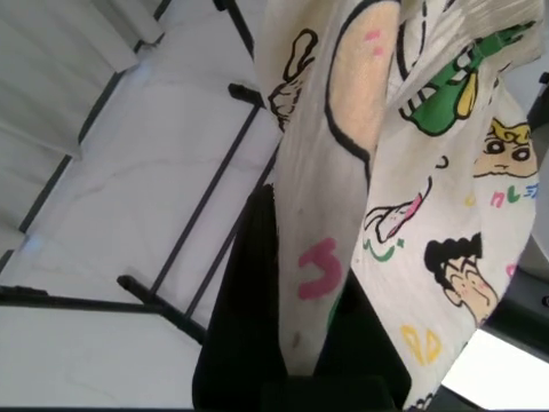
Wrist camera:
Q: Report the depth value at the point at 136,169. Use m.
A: ~1.29m
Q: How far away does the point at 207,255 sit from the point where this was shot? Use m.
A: ~1.12m
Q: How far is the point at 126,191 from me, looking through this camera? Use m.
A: ~1.28m
